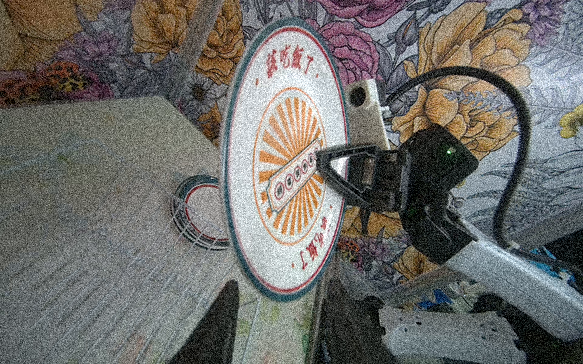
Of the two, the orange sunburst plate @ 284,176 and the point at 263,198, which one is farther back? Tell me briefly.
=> The orange sunburst plate @ 284,176 sits farther back.
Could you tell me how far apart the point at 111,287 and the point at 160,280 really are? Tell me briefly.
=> Just about 6.3 cm.
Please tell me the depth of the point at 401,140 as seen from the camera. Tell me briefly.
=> Around 56.2 cm.
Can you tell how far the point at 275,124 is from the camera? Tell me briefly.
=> 12.8 cm.
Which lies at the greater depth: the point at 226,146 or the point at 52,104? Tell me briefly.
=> The point at 52,104 is the more distant one.
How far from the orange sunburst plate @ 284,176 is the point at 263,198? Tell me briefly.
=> Just about 2.8 cm.
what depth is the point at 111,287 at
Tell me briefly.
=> The point at 111,287 sits about 30.1 cm away.
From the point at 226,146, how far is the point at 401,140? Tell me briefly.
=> Somewhere around 59.6 cm.
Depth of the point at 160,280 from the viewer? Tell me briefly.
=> Around 34.4 cm.
